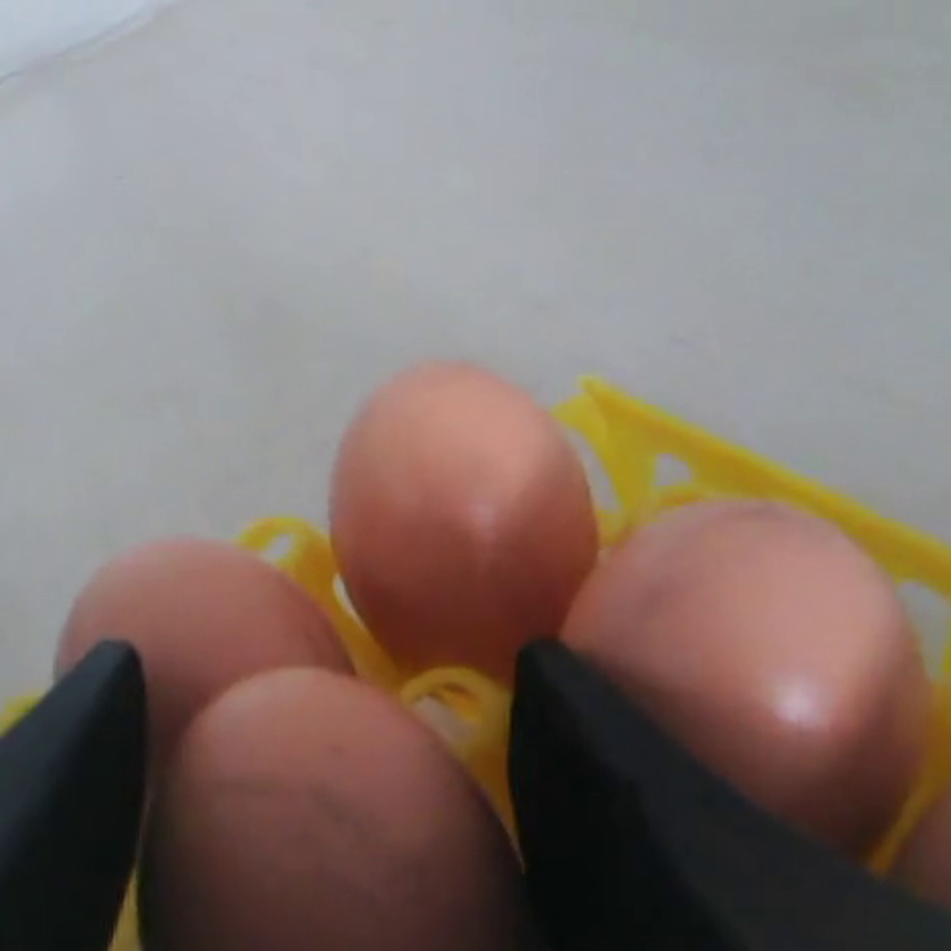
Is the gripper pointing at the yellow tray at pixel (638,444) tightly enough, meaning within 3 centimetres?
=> No
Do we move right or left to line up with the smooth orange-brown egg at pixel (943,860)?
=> right
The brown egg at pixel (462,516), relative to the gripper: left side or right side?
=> right
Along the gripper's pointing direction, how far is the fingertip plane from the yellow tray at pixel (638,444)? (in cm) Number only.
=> 12.0
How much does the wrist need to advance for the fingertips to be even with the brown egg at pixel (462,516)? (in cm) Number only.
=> 2.3
